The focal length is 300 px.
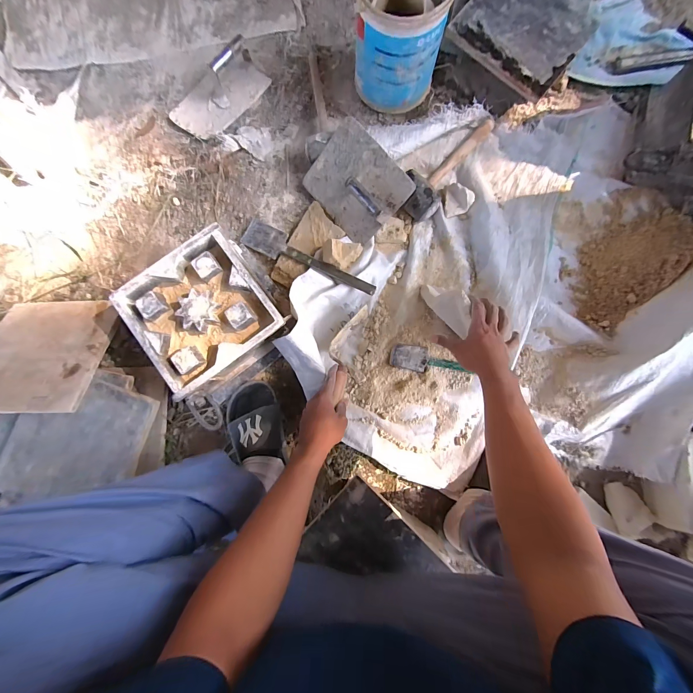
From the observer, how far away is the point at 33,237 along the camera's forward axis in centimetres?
68.2

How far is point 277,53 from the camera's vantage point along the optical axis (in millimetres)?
723

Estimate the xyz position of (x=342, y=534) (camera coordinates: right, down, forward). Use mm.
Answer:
(-7, 312, 492)

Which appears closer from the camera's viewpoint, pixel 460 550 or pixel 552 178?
pixel 460 550

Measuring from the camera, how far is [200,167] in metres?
0.68

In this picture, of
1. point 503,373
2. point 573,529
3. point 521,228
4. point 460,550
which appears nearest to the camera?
point 573,529

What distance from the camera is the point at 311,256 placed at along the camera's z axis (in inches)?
24.82

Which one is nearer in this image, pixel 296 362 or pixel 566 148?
pixel 296 362

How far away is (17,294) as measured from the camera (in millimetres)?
674

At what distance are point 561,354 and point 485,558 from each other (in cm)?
42.4

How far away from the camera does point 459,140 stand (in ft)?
2.25

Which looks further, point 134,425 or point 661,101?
point 661,101

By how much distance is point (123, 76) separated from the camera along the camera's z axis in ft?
2.40

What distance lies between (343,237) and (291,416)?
1.363 ft

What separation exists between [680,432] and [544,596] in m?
0.53

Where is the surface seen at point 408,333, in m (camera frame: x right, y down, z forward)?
(0.136, -0.028, 0.652)

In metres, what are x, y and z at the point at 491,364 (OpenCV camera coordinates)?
(0.228, 0.029, 0.465)

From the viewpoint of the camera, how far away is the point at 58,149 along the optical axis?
70.3 cm

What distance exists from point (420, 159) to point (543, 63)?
1.007 feet

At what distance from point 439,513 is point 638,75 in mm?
1062

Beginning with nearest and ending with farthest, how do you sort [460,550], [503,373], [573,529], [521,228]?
[573,529] < [503,373] < [460,550] < [521,228]

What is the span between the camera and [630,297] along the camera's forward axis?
23.79 inches

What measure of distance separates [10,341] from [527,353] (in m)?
1.06
